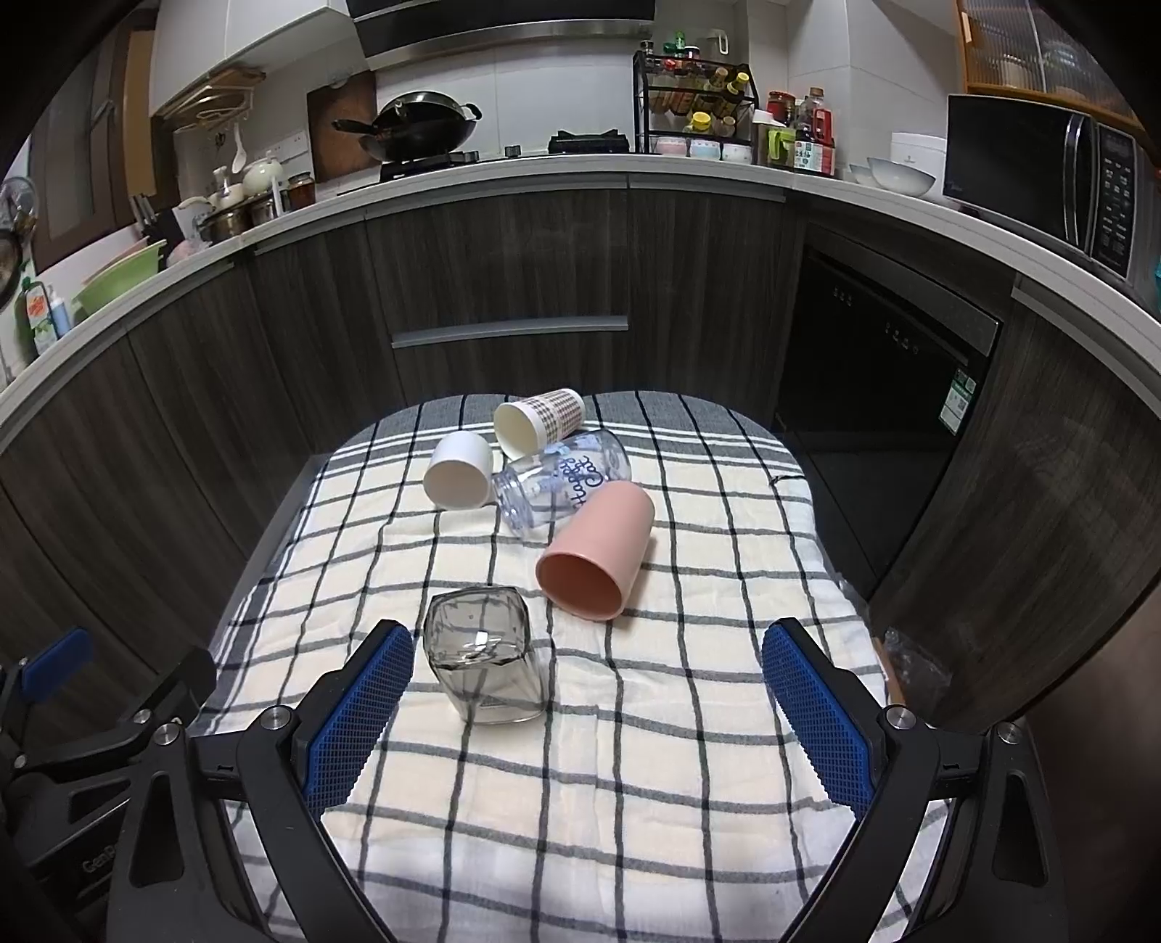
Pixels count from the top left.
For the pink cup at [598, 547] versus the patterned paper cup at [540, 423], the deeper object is the patterned paper cup.
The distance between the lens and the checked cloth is 26 centimeters.
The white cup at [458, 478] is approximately 7 centimeters in width.
